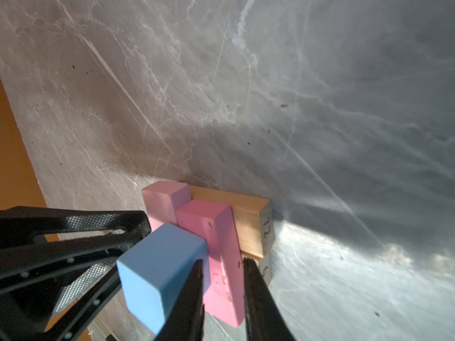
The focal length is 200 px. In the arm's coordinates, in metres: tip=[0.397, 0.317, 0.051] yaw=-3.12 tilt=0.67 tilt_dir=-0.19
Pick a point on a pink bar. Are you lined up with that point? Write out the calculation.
Pink bar: at (165, 194)
Going straight down, the gripper lands at: (230, 260)
Error right in the image: about -0.043 m
Error up in the image: about 0.021 m
Image right, in the arm's axes = (cos(yaw), sin(yaw)) = (cos(-3.12), sin(-3.12)) = (-1.000, -0.022)
Image up, in the arm's axes = (-sin(yaw), cos(yaw)) = (0.022, -1.000)
Move = error right * image right + error up * image up = -0.043 * (-1.000, -0.022) + 0.021 * (0.022, -1.000) = (0.043, -0.020) m
New position = tip + move = (0.397, 0.317) + (0.043, -0.020) = (0.440, 0.297) m
Distance to move = sqrt(0.043^2 + (-0.020)^2) = 0.047 m
Lined up (within 0.02 m)? 0.047 >= 0.02, so no
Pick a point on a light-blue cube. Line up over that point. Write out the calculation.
Light-blue cube: at (155, 267)
Going straight down, the gripper lands at: (230, 260)
Error right in the image: about -0.020 m
Error up in the image: about 0.007 m, ignoring height (the point only appears below the landing spot because of the viewpoint)
Image right, in the arm's axes = (cos(yaw), sin(yaw)) = (cos(-3.12), sin(-3.12)) = (-1.000, -0.022)
Image up, in the arm's axes = (-sin(yaw), cos(yaw)) = (0.022, -1.000)
Move = error right * image right + error up * image up = -0.020 * (-1.000, -0.022) + 0.007 * (0.022, -1.000) = (0.020, -0.007) m
New position = tip + move = (0.397, 0.317) + (0.020, -0.007) = (0.417, 0.310) m
Distance to move = sqrt(0.020^2 + (-0.007)^2) = 0.021 m
Lined up before moving (within 0.02 m)? 0.021 >= 0.02, so no
